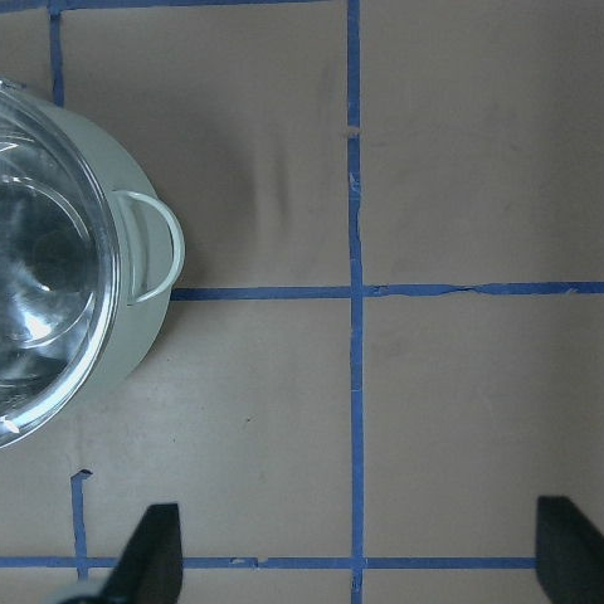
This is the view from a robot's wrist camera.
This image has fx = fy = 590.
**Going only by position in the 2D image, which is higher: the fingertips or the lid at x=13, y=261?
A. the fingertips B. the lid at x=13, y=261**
B

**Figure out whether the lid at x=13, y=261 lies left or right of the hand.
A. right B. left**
B

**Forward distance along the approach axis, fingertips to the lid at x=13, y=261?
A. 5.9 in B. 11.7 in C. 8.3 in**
B

